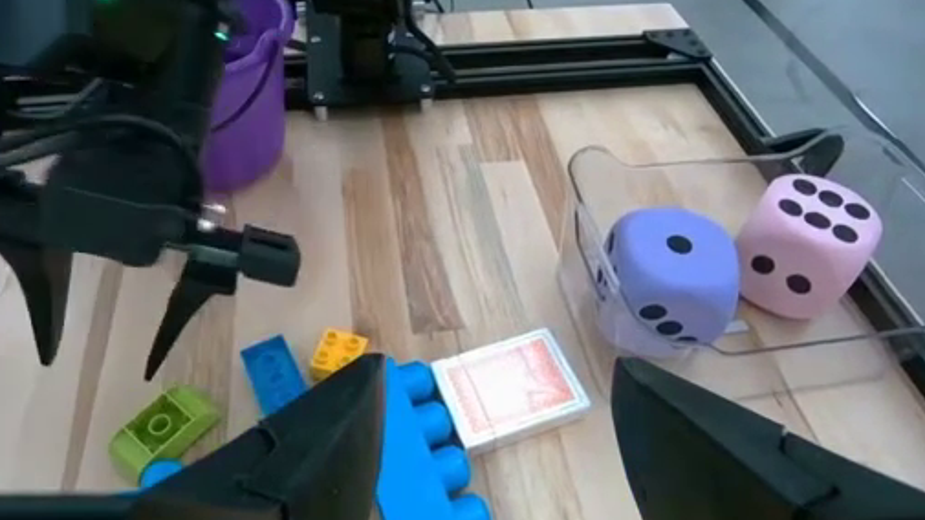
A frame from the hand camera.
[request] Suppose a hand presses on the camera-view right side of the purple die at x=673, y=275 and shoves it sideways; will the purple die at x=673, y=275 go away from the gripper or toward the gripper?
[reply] toward the gripper
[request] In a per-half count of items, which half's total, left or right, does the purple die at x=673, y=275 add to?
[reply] right
